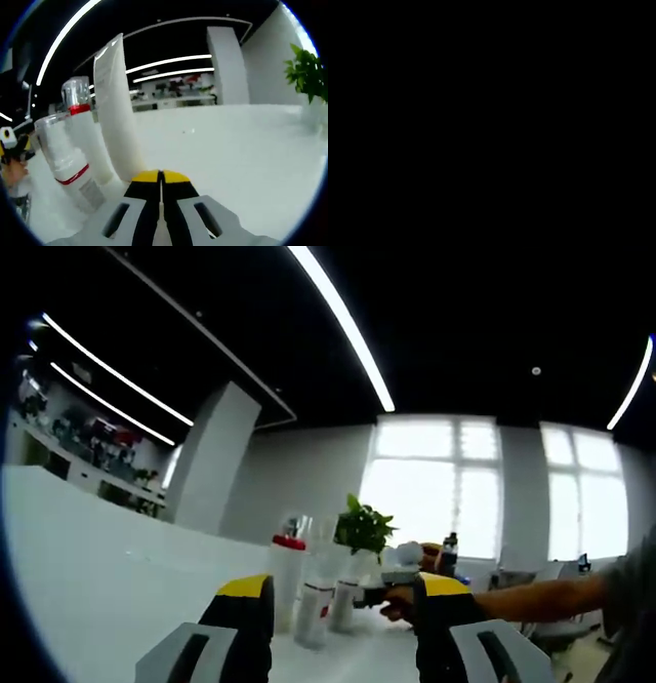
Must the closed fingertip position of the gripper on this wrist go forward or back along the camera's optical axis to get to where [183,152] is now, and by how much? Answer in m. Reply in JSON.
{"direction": "forward", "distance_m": 0.097}

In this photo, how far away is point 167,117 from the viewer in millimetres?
598

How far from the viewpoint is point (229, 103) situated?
6.975 ft

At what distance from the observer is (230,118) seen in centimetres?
40.3

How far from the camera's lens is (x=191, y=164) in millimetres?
178

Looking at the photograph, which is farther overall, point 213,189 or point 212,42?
point 212,42

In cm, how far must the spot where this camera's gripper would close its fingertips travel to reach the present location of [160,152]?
11.6

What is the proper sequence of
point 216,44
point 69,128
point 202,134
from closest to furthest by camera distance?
point 69,128 < point 202,134 < point 216,44

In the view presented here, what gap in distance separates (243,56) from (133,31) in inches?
137.66

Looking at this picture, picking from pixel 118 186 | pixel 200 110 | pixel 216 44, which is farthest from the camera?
pixel 216 44

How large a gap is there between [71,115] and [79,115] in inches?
0.49

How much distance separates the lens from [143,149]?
0.868 ft

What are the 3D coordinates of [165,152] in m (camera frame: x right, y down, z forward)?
(0.006, 0.067, 0.235)

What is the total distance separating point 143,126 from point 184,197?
441 millimetres

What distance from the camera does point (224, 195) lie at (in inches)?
3.82

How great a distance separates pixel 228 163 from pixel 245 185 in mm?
59

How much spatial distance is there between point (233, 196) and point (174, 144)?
19.6cm

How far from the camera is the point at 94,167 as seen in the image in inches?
5.18

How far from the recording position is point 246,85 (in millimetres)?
1861

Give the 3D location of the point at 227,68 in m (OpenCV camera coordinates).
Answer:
(1.478, -1.250, 1.923)

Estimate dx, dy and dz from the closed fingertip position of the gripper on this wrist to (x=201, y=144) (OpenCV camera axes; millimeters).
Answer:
(80, -4, 114)

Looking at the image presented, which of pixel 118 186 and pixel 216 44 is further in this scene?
pixel 216 44

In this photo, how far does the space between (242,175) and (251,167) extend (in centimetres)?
2.7

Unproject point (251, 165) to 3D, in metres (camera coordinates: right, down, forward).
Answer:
(0.150, 0.073, 0.128)

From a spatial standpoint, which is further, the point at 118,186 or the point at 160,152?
the point at 160,152

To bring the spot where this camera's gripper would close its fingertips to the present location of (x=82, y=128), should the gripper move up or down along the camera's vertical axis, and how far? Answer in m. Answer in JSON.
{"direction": "up", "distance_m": 0.047}

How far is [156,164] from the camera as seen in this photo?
19.6cm
